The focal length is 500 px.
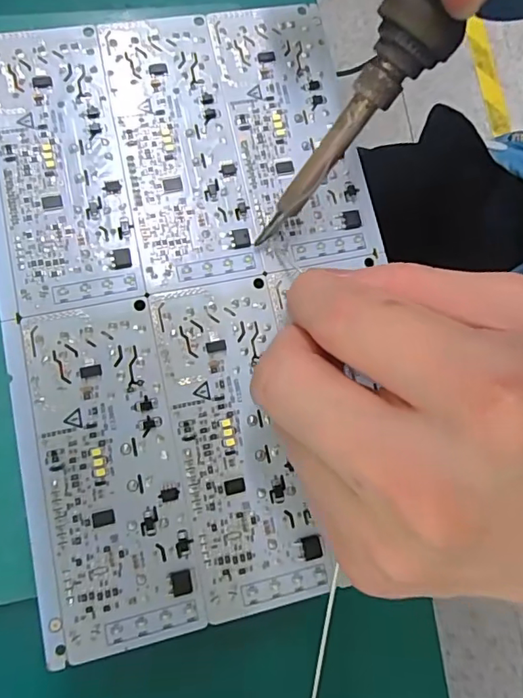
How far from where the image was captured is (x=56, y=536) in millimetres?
156

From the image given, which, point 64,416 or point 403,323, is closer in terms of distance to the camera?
point 403,323

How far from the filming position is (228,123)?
17.9 cm

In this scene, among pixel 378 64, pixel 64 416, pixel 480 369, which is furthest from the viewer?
pixel 64 416

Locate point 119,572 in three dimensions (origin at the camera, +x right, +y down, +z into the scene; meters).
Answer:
(-0.044, 0.068, 0.159)

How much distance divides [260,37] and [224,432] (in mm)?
150

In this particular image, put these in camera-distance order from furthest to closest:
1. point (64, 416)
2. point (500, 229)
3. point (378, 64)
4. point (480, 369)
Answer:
1. point (500, 229)
2. point (64, 416)
3. point (378, 64)
4. point (480, 369)

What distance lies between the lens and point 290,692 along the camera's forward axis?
0.221 metres

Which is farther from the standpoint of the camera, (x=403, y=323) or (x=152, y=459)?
(x=152, y=459)

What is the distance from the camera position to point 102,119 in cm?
17.0

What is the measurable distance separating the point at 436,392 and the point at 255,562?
0.090 m

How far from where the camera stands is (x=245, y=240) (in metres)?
0.175

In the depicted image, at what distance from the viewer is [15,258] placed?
16.0 centimetres

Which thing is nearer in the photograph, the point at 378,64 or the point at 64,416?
the point at 378,64

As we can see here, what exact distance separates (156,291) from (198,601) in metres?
0.099

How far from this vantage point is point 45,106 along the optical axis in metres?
0.166

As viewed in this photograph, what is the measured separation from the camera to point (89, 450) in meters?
0.160

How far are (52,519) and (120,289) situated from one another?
75mm

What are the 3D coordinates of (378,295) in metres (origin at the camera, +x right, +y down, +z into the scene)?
(0.028, -0.014, 0.126)

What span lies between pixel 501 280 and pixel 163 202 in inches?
4.36

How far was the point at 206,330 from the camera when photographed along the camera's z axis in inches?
6.76

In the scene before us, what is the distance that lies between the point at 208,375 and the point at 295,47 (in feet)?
0.433

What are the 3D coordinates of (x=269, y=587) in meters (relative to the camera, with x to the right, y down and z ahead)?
(0.002, 0.074, 0.167)
